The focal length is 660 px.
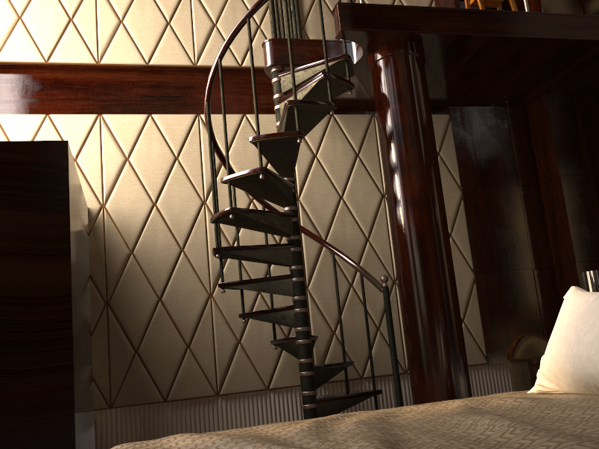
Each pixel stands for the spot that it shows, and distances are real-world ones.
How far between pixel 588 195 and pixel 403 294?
191 cm

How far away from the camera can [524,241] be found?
182 inches

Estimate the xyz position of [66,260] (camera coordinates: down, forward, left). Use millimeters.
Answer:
(148, 2731, 949)

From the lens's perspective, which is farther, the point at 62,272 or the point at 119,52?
the point at 119,52

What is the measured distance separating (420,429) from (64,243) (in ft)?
6.03

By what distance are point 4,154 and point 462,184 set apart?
3.01m

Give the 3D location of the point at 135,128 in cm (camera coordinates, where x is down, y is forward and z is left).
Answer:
(-60, 416, 102)

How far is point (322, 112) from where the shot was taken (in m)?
3.49

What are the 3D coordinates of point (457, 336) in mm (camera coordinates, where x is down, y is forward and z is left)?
(573, 3371, -812)

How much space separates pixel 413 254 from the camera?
3.44m

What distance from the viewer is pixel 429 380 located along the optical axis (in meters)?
3.31

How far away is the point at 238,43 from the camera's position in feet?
14.6

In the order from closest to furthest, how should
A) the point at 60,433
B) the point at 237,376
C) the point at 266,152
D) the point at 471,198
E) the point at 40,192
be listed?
the point at 60,433
the point at 40,192
the point at 266,152
the point at 237,376
the point at 471,198

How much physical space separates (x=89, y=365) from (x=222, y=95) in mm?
1609

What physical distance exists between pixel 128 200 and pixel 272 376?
54.4 inches

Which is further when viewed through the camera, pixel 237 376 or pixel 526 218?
pixel 526 218

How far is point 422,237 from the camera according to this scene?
11.3ft

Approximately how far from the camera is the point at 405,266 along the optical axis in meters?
3.46

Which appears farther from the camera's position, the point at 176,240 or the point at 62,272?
the point at 176,240

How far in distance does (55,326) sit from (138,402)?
1.31 metres

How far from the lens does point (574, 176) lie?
4561 millimetres

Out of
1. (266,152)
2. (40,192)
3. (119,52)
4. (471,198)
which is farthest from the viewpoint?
(471,198)

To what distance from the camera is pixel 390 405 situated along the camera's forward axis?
4.18 m
